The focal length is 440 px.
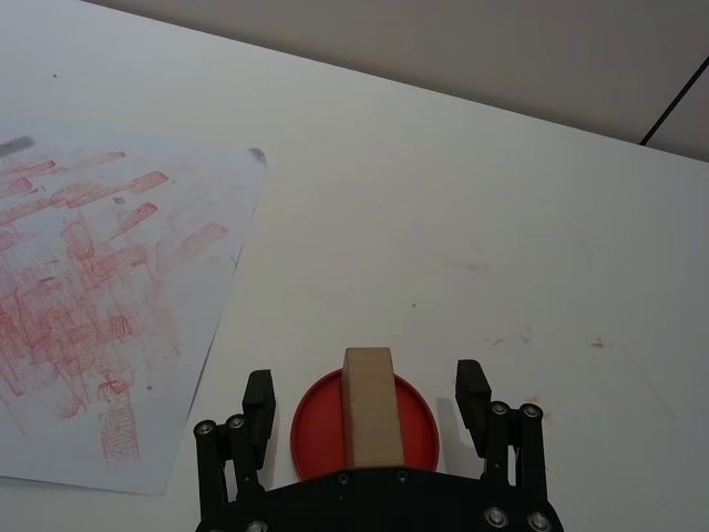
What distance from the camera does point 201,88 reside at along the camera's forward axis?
31.6 cm

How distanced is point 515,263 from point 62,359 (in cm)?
24.4

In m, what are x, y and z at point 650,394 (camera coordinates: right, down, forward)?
(0.159, 0.069, 0.233)

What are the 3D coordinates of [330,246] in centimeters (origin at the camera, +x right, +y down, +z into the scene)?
(-1.5, -1.1, 25.2)

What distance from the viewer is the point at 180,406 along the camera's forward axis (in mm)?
188

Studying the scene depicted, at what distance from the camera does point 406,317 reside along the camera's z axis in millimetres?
233

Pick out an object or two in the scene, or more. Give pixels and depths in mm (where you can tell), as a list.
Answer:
- tabletop [478, 266]: 261 mm
- stamp [370, 403]

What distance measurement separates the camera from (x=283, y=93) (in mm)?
328

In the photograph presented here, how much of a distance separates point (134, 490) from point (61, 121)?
0.757ft

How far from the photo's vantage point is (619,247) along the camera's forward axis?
293 mm

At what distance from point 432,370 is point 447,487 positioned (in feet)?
0.37

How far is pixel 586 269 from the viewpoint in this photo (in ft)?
0.90

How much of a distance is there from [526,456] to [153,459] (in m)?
0.14

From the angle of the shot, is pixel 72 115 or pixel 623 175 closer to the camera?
pixel 72 115

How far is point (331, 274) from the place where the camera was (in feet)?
0.79

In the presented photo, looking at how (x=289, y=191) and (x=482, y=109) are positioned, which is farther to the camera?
(x=482, y=109)

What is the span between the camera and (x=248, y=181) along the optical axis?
270 mm

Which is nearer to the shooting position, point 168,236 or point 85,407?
point 85,407
